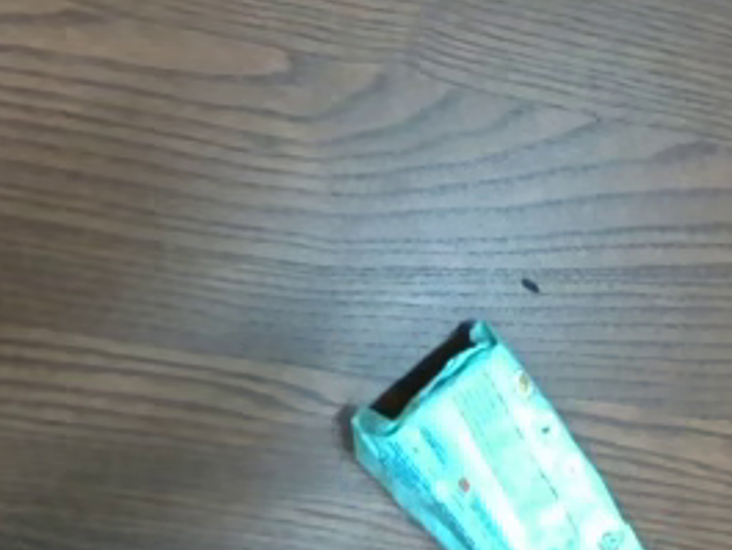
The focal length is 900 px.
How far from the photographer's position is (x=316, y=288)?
0.358 meters

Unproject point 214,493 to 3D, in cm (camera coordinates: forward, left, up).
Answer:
(35.0, 5.8, -8.5)

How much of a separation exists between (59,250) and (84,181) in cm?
2.8

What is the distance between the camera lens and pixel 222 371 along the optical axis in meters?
0.352

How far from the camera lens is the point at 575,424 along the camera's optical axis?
370 mm

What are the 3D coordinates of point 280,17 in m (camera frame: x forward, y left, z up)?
(0.361, 0.033, 0.101)

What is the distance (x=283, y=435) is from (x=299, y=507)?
0.096ft

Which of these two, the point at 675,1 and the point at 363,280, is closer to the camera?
the point at 363,280

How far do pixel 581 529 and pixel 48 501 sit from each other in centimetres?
20.4

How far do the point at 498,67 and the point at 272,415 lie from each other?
0.555 ft

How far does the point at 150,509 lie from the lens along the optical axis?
346 millimetres

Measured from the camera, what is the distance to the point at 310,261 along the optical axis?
358 millimetres

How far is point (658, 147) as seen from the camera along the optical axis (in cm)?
38.0

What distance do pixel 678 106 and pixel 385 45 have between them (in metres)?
0.129

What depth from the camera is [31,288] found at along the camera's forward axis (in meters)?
0.344

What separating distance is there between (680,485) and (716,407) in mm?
37

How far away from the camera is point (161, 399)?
34.9 cm

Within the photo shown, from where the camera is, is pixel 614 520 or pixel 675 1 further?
pixel 675 1

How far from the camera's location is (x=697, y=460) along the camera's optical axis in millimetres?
376

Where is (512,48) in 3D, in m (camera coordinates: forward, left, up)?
(0.373, -0.061, 0.094)
